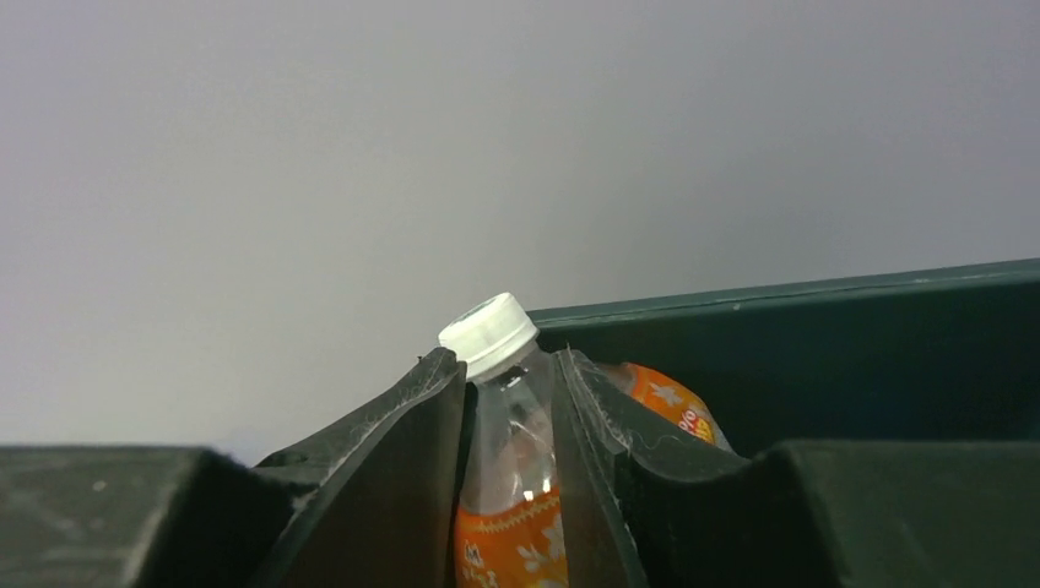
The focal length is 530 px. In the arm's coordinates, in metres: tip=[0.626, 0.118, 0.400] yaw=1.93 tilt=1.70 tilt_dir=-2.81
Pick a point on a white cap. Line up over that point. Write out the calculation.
White cap: at (488, 333)
Spot straight below the gripper: (505, 358)
Gap right in the image ≈ 0.001 m
Gap up in the image ≈ -0.009 m (measured in the arm's xy plane; from this camera angle, the point appears above the landing spot)
Image right, in the arm's axes = (cos(yaw), sin(yaw)) = (cos(1.93), sin(1.93)) = (-0.352, 0.936)
Image up, in the arm's axes = (-sin(yaw), cos(yaw)) = (-0.936, -0.352)
Move = gap right × image right + gap up × image up = 0.001 × (-0.352, 0.936) + (-0.009) × (-0.936, -0.352) = (0.008, 0.004) m
Target = tip + move = (0.626, 0.118) + (0.008, 0.004) = (0.634, 0.122) m
Distance to move = √(0.008² + 0.004²) = 0.009 m
Lined up before moving (within 0.02 m)? 0.009 < 0.02, so yes
